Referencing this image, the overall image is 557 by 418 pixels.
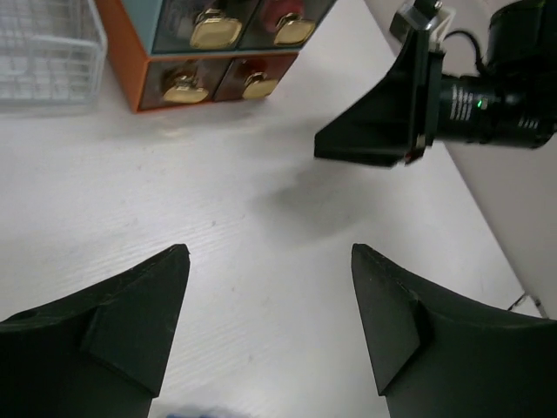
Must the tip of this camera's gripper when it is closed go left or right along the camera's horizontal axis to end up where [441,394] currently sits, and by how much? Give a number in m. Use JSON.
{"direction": "right", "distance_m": 0.039}

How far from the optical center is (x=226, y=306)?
11.65 inches

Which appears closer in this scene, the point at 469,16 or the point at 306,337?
the point at 306,337

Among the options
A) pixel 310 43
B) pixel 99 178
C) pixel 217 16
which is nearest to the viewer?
pixel 217 16

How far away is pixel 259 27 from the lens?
28.4cm

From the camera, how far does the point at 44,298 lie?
236 millimetres

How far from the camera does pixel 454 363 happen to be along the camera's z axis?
0.06 meters

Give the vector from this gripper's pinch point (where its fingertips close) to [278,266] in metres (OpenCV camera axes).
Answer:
(0.004, 0.036, 0.186)

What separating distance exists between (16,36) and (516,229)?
660 millimetres

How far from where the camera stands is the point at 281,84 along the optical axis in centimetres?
43.5

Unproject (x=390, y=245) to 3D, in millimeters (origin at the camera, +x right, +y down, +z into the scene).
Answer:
(135, 39, 421)

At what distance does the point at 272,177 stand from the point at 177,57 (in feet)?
0.50

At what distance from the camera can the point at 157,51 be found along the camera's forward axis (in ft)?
0.84

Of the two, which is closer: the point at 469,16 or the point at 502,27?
the point at 502,27

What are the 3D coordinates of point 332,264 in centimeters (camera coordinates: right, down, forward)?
(5.6, 5.4, 36.8)

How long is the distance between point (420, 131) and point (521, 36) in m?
0.12

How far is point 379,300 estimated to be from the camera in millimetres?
108

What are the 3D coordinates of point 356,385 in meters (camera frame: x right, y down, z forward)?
(0.073, 0.166, 0.327)

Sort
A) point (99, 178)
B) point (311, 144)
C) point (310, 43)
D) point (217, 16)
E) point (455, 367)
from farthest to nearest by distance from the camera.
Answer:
point (310, 43) > point (311, 144) > point (99, 178) > point (217, 16) > point (455, 367)

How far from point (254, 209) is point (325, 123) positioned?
176 mm

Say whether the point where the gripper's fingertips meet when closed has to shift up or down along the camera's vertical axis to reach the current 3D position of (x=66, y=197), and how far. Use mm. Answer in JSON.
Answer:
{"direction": "up", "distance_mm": 29}

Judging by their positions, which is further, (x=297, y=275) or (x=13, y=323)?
(x=297, y=275)

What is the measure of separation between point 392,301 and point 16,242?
263mm

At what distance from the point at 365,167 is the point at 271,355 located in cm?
27.0

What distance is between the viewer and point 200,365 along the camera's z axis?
269mm

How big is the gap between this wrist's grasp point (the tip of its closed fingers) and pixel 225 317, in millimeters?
165

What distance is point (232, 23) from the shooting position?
25.0 centimetres
